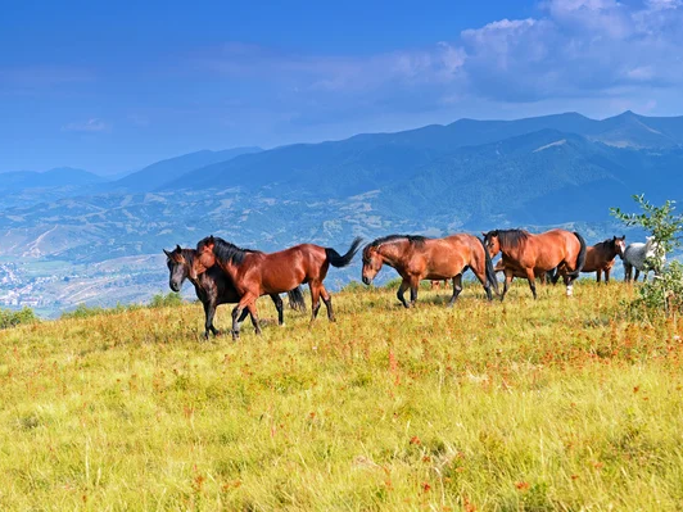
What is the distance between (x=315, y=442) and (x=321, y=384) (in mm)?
2289

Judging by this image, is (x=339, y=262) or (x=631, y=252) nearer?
(x=339, y=262)

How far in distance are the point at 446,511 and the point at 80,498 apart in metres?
3.34

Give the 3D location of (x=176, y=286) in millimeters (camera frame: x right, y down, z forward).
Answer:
(-3969, 745, 12345)

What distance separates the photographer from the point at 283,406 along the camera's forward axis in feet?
21.3

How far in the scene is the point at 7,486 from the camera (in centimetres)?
510

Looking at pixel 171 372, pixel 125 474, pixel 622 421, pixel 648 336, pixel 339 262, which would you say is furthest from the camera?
pixel 339 262

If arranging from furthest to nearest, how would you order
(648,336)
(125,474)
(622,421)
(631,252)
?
(631,252) → (648,336) → (125,474) → (622,421)

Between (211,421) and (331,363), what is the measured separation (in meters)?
2.84

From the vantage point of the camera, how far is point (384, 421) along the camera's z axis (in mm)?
5487

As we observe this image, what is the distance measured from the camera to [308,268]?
1373 cm

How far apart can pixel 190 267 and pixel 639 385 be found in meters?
10.4

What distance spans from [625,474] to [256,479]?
9.10 feet

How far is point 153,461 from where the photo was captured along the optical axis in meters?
5.39

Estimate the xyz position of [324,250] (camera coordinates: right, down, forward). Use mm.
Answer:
(-487, -139, 14387)

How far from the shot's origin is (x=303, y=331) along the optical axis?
39.9 ft

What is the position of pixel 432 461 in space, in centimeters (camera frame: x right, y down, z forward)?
(71, 162, 406)

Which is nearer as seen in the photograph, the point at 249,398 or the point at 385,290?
the point at 249,398

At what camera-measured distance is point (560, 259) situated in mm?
17087

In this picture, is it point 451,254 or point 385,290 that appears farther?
point 385,290

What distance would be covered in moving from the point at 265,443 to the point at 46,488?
2201 millimetres

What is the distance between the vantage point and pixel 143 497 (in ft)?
14.5

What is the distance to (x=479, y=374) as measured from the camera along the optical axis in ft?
23.3
